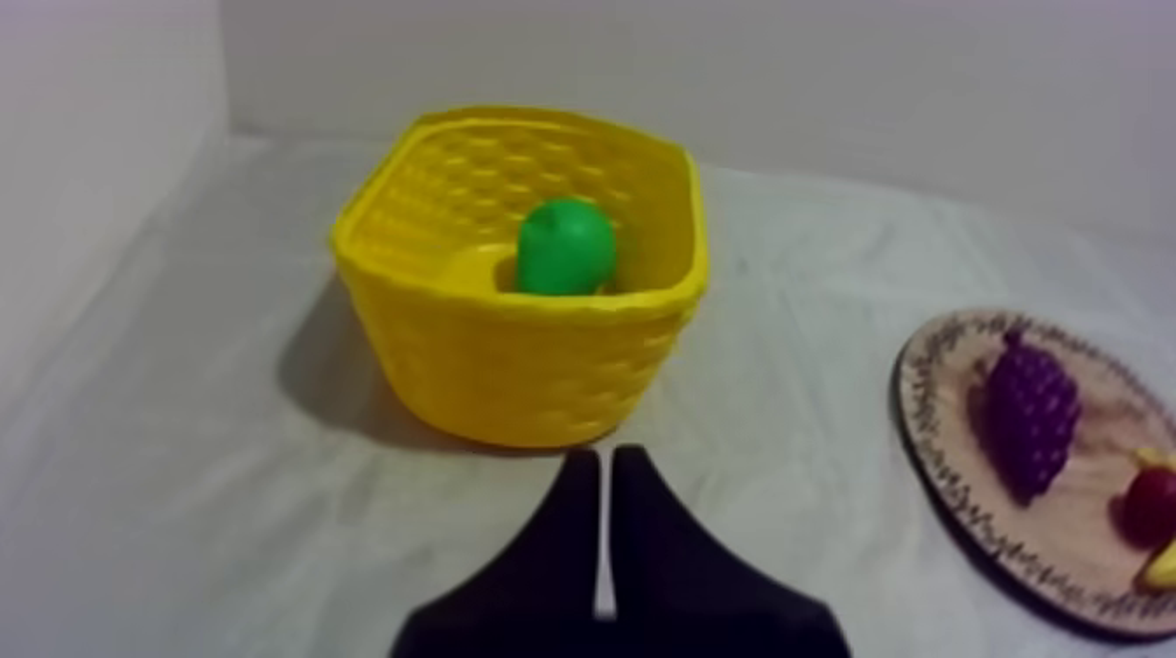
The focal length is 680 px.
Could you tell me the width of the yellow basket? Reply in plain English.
It measures about 17.3 cm.

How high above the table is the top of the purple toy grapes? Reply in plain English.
It reaches 5.0 cm.

